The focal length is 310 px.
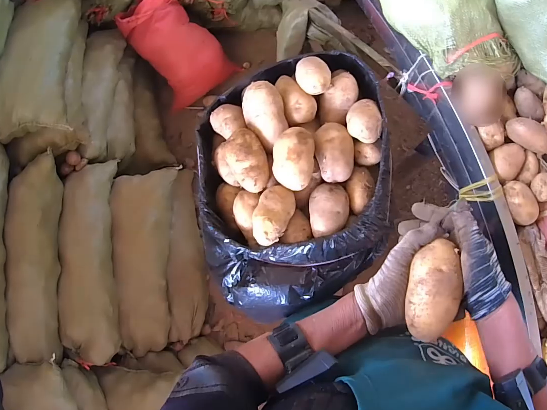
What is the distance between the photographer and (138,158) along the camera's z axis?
1.273 m

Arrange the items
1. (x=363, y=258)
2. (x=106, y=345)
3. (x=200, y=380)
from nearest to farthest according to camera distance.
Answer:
(x=200, y=380), (x=363, y=258), (x=106, y=345)

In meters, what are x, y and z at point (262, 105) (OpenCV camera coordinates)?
(-0.023, -0.186, 0.556)

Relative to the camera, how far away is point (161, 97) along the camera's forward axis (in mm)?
1417

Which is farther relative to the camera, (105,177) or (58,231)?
(105,177)

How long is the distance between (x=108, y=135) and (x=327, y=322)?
1.123 m

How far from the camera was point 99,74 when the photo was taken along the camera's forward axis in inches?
40.58

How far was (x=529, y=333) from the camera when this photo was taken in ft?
1.148

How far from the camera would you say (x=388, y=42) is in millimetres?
555

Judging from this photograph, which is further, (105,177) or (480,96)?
(105,177)

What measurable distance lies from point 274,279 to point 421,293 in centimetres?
32.3

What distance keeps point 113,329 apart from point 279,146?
2.658 feet

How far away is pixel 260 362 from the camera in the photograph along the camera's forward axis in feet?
0.979

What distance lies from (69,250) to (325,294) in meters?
0.846

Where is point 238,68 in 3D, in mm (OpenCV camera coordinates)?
(-182, -664, 1388)

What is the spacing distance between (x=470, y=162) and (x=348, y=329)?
34.7 centimetres

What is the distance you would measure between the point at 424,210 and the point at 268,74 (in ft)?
1.426

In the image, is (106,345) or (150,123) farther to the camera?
(150,123)

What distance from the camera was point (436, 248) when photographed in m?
0.301

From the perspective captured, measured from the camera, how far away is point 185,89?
1279 mm

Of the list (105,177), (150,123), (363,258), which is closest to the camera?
(363,258)

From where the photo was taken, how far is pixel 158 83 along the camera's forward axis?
1.425 m

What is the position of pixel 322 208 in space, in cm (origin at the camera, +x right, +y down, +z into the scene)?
(8.7, 0.6, 54.4)
